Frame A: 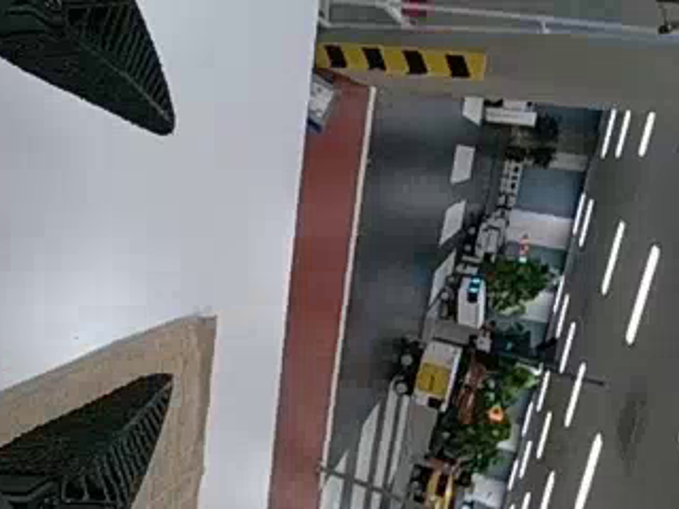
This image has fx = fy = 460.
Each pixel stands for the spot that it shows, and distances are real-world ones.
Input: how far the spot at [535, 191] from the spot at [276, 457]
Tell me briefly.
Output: Estimated: 12.22 metres.
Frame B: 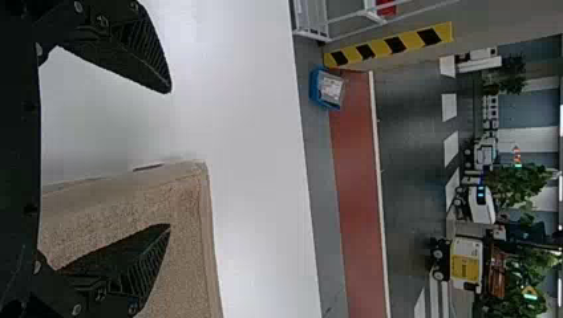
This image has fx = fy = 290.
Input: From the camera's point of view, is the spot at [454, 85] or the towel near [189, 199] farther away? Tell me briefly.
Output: The spot at [454, 85].
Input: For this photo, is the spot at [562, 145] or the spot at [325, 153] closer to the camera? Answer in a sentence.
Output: The spot at [325, 153] is closer.
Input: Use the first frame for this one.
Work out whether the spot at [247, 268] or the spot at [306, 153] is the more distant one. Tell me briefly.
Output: the spot at [306, 153]
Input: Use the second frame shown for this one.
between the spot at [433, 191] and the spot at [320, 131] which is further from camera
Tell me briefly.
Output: the spot at [433, 191]
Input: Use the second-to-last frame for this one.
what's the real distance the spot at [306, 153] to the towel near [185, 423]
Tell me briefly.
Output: ~2.02 metres
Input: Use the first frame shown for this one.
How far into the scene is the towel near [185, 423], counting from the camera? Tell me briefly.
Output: Around 0.46 metres.
